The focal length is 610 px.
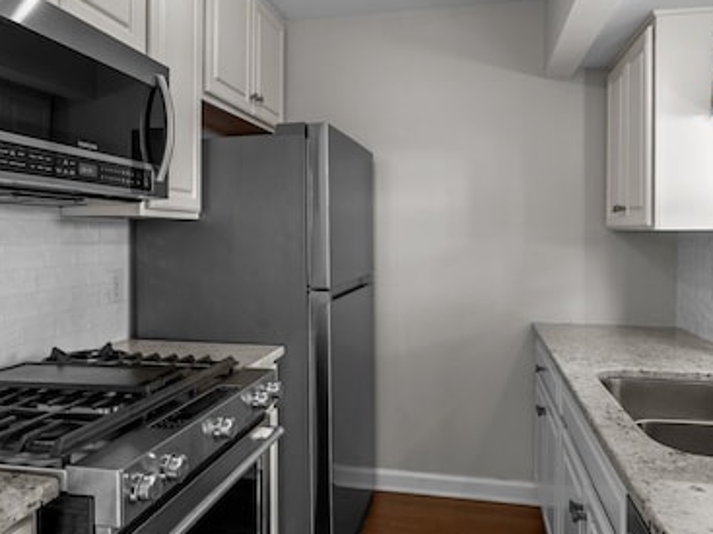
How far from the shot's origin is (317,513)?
234 centimetres

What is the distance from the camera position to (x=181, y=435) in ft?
4.54

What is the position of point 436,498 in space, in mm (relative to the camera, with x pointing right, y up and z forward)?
(397, -1144, 3170)

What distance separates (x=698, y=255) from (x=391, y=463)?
69.8 inches

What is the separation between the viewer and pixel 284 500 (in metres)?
2.31

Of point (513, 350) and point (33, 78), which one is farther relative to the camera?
point (513, 350)

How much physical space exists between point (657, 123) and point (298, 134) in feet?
4.41

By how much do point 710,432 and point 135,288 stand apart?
1989 millimetres

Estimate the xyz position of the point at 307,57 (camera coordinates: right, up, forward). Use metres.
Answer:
(-0.26, 1.13, 3.20)

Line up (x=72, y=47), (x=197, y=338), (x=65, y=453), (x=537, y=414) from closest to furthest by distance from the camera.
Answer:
1. (x=65, y=453)
2. (x=72, y=47)
3. (x=197, y=338)
4. (x=537, y=414)

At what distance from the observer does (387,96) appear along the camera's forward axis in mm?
3140

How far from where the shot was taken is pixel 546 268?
3.05 meters

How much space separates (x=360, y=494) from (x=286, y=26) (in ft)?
7.75

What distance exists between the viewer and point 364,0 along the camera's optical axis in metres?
2.92

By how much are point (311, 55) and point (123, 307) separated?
1660 millimetres

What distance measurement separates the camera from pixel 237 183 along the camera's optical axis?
2.26 meters

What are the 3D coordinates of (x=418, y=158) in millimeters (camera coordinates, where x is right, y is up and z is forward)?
(320, 567, 3126)

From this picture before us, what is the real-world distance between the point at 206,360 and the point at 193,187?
2.03 ft

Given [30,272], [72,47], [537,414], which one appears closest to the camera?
[72,47]

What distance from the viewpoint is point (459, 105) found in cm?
307

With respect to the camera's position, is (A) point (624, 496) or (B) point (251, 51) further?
(B) point (251, 51)

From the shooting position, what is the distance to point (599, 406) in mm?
1586
